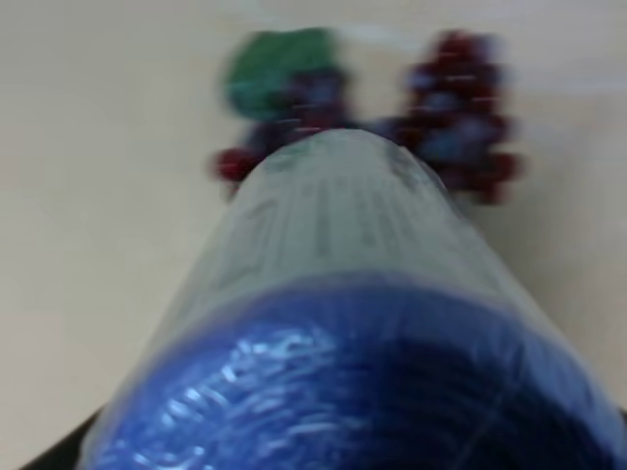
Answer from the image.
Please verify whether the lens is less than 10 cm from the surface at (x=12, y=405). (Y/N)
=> N
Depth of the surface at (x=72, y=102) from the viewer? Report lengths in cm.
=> 30.7
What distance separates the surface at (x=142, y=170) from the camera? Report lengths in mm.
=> 316
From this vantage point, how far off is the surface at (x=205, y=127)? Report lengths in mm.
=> 314
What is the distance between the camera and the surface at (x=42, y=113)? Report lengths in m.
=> 0.306
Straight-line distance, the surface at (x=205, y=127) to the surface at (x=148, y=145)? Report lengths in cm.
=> 3.2
